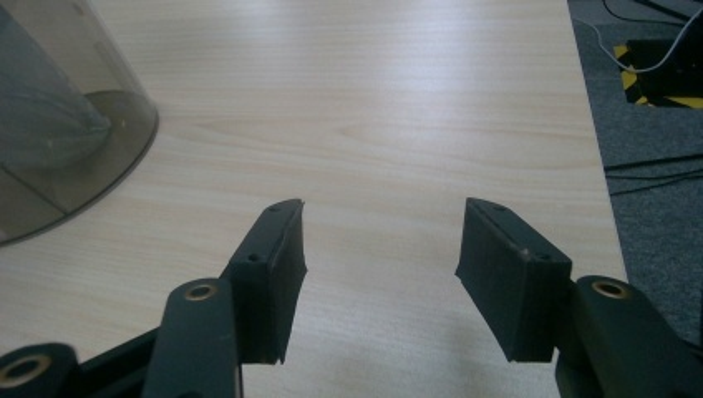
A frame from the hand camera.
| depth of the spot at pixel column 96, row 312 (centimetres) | 16 |
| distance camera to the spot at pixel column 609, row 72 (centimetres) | 119 |
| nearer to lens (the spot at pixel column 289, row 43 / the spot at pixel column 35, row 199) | spot at pixel column 35, row 199 |
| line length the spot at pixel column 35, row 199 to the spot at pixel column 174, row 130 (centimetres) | 8 |
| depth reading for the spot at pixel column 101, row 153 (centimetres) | 20 |
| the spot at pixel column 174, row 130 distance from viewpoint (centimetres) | 24 |
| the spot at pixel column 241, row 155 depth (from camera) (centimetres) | 21 |
